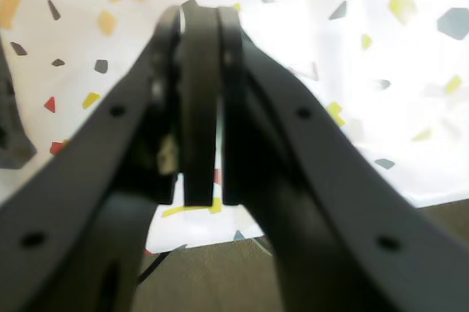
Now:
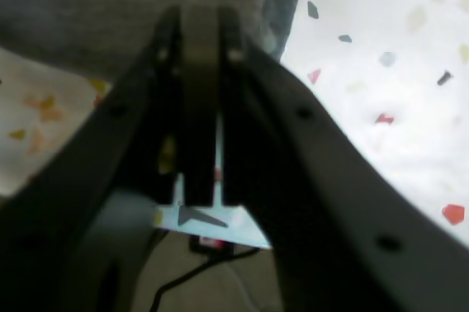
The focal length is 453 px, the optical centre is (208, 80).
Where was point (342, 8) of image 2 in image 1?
[41, 38]
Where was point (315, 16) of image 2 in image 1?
[23, 53]
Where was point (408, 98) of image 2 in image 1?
hidden
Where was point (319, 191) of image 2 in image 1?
on the gripper
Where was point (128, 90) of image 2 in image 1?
on the gripper
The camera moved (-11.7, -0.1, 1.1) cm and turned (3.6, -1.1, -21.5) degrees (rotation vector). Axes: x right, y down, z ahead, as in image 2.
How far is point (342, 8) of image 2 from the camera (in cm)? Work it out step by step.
In image 1: (41, 38)
Lens distortion: small
With the camera's turn undone = (41, 38) rotated by (-3.6, 1.1, 21.5) degrees = (73, 10)
Disparity in x = 73 - 342 = -269 px
Pixels from centre = 73 - 208 = -135 px
Depth = (focal length * move right - pixels from centre * move ahead) / disparity = (453 * (-11.7) - (-135) * 1.1) / (-269) = (-5300.1 - (-148.5)) / (-269) = -5151.6 / (-269) = 19.2 cm
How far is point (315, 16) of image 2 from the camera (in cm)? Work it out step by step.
In image 1: (23, 53)
Lens distortion: small
With the camera's turn undone = (23, 53) rotated by (-3.6, 1.1, 21.5) degrees = (51, 18)
Disparity in x = 51 - 315 = -264 px
Pixels from centre = 51 - 208 = -157 px
Depth = (focal length * move right - pixels from centre * move ahead) / disparity = (453 * (-11.7) - (-157) * 1.1) / (-264) = (-5300.1 - (-172.7)) / (-264) = -5127.4 / (-264) = 19.4 cm
